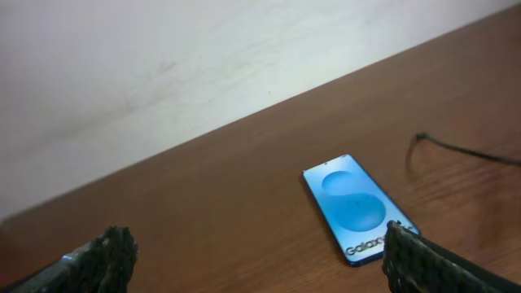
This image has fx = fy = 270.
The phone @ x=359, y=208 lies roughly 9 inches from the fingertips.
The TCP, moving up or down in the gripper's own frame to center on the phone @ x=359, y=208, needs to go 5 inches down.
